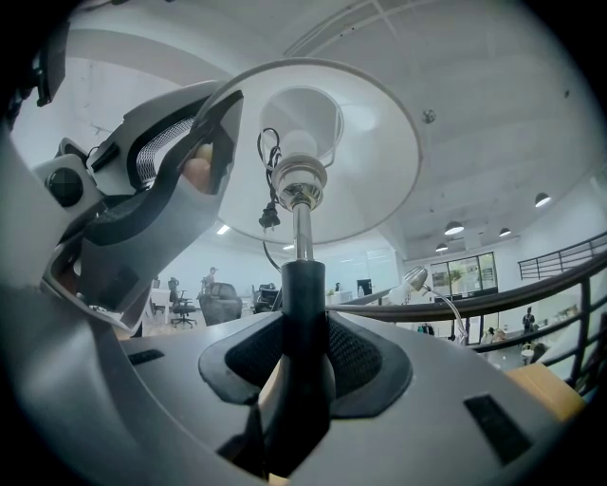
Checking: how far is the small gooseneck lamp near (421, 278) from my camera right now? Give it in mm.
Approximately 292 mm.
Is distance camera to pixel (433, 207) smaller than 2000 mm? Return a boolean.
False
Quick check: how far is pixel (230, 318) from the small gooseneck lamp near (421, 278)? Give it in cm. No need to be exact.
approx 160 cm
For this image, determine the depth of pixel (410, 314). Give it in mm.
Depth: 530 mm.
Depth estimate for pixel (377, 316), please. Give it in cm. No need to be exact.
Its depth is about 64 cm.
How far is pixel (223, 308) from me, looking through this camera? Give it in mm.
About 1302 mm from the camera.
